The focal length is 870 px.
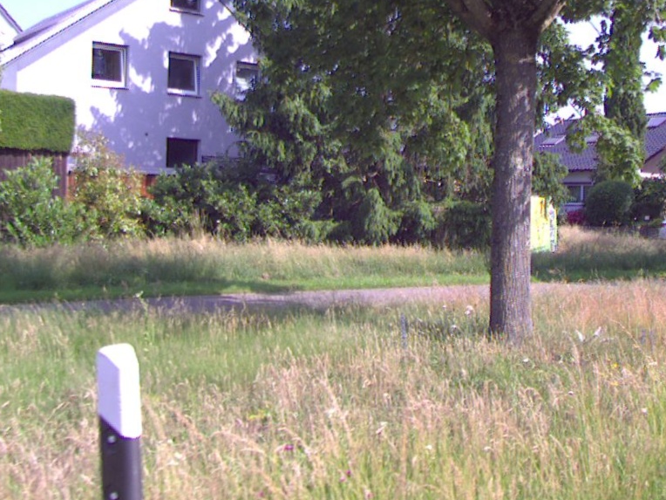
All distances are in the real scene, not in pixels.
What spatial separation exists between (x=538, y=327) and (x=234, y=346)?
295 centimetres

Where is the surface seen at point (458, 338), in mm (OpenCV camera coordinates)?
(1155, 781, 8010)

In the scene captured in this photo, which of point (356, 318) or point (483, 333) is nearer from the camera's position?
point (483, 333)

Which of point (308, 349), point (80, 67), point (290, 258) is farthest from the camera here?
point (80, 67)

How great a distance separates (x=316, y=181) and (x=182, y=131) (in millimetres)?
8112

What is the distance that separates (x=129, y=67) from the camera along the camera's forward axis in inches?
1078

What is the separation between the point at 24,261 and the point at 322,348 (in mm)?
8203

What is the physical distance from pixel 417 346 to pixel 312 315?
167 cm

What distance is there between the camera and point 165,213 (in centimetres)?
2132

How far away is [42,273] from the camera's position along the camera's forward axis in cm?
1318

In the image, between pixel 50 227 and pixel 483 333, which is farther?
pixel 50 227

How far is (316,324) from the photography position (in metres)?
8.44

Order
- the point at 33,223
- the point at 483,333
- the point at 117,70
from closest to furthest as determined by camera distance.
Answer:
the point at 483,333 → the point at 33,223 → the point at 117,70

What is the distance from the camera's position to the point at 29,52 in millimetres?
25341

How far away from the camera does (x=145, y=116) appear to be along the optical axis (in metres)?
27.8

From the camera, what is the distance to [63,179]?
2230cm

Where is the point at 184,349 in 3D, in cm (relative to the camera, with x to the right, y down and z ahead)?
(-123, 79, 717)

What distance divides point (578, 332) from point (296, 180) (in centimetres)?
1394

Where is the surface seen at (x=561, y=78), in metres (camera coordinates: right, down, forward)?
(2.34, -1.68, 8.80)

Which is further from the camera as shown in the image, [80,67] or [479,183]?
[80,67]

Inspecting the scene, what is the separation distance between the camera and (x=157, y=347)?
715cm

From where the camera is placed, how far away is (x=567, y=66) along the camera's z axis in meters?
9.33

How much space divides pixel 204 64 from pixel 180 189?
26.8ft
